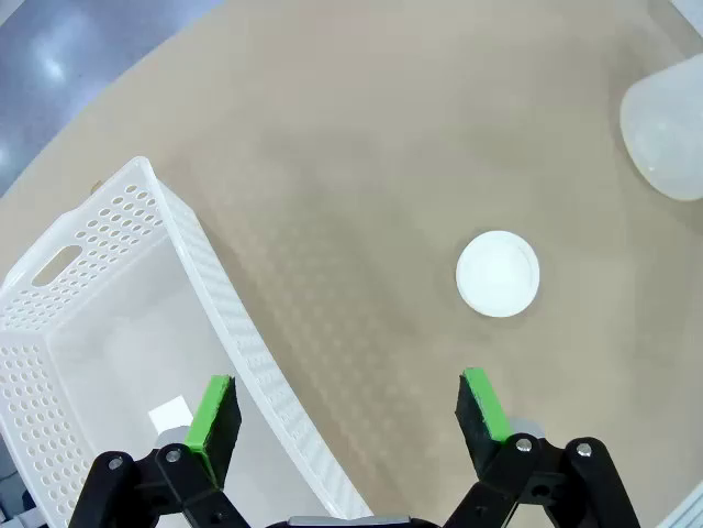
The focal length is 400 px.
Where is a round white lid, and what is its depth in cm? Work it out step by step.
Pixel: (499, 275)
Opposite edges: (498, 231), (498, 317)
Apparent span = 317 - 231 = 86 px
True span ≈ 5.5 cm
Depth = focal length * true span / apparent span = 400 * 5.5 / 86 = 25.6 cm
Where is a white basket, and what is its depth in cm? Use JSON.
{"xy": [224, 330], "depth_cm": 18.9}
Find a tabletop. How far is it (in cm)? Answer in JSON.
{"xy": [363, 144], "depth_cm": 26.9}
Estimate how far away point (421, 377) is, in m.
0.245
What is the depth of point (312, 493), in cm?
24.0
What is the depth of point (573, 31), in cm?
27.0
